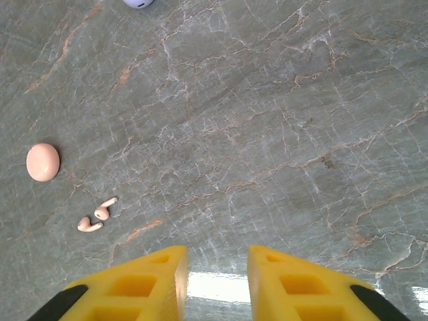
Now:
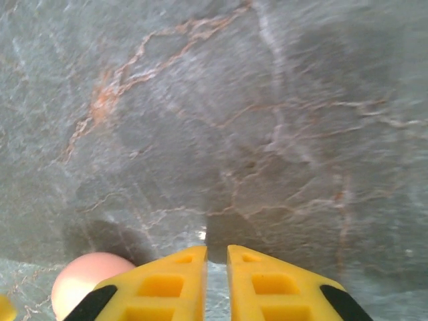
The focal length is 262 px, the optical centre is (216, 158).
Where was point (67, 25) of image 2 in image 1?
[115, 55]
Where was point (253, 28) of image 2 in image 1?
[162, 49]
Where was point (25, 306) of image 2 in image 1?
[74, 185]
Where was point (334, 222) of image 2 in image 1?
[184, 96]
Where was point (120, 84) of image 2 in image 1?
[129, 69]
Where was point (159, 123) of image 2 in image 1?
[139, 79]
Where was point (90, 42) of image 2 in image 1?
[121, 59]
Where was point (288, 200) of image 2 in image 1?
[173, 92]
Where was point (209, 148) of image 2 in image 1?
[152, 83]
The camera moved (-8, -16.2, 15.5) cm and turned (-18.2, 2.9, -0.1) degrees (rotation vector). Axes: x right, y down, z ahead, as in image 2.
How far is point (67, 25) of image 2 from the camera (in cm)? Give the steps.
Same point in image 1: (115, 55)
Lens distortion: small
Corrected for the turn = (115, 55) rotated by (18.2, -2.9, 0.1) degrees = (76, -64)
Disparity in y = -64 - 25 = -89 px
Pixels from centre = -64 - 158 = -222 px
Depth = (focal length * move down - pixels from centre * move ahead) / disparity = (262 * (-16.2) - (-222) * 15.5) / (-89) = (-4244.4 - (-3441)) / (-89) = -803.4 / (-89) = 9.0 cm
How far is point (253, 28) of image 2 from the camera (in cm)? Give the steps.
Same point in image 1: (162, 49)
Lens distortion: small
Corrected for the turn = (162, 49) rotated by (18.2, -2.9, 0.1) degrees = (135, -71)
Disparity in x = 135 - 253 = -118 px
Pixels from centre = 135 - 216 = -81 px
Depth = (focal length * move right - pixels from centre * move ahead) / disparity = (262 * (-8) - (-81) * 15.5) / (-118) = (-2096 - (-1255.5)) / (-118) = -840.5 / (-118) = 7.1 cm
